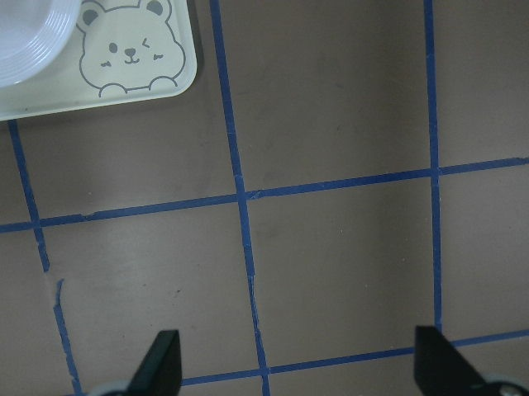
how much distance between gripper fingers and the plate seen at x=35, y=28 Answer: approx 16.5 in
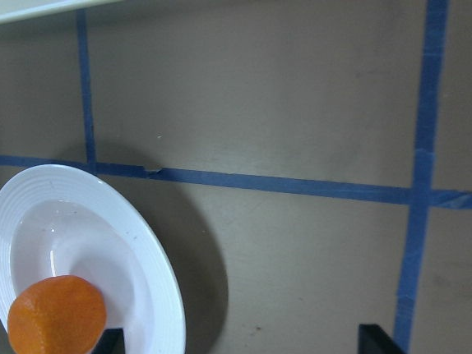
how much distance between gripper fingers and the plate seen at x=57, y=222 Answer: approx 8.9 in
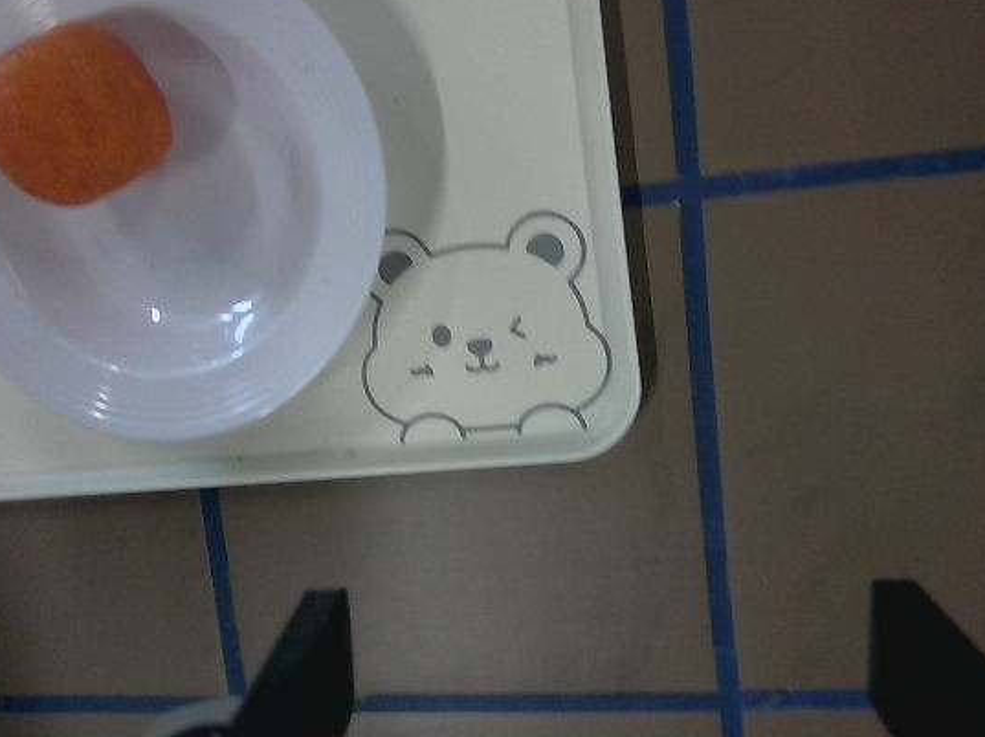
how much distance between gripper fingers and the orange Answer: approx 11.5 in
